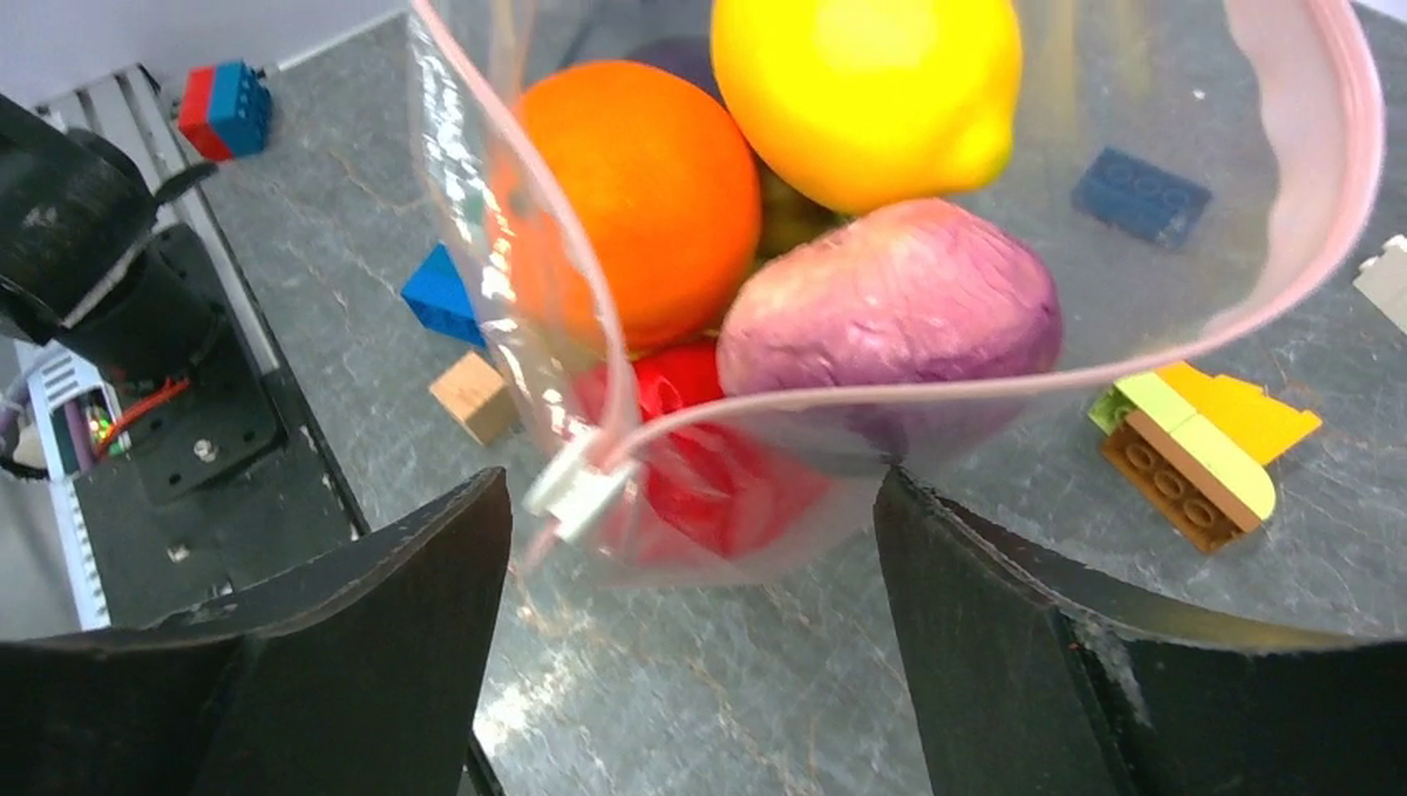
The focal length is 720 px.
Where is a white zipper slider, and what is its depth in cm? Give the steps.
Pixel: (573, 490)
Edge pixels: (553, 460), (608, 508)
Apparent size = √((608 − 553)² + (508 − 460)²) = 73 px
Real size ≈ 1.0 cm
Depth = focal length × real size ÷ apparent size = 720 × 1.0 ÷ 73 = 9.9 cm
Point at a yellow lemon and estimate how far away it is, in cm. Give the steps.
Pixel: (871, 83)
Edge pixels: (729, 107), (1016, 107)
Apparent size = 1016 − 729 = 287 px
Real size ≈ 6.4 cm
Depth = focal length × real size ÷ apparent size = 720 × 6.4 ÷ 287 = 16.1 cm
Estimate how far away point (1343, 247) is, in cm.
9.1
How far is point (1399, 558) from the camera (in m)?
0.30
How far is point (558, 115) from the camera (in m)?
0.17
